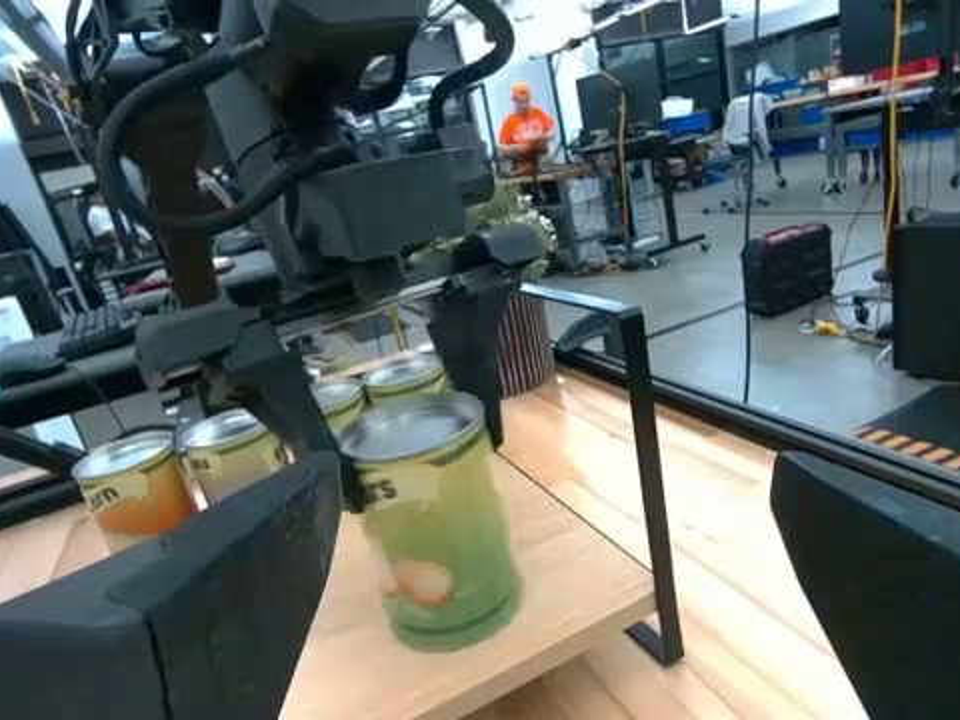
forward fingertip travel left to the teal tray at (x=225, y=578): teal tray not found
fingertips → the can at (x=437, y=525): 18 cm
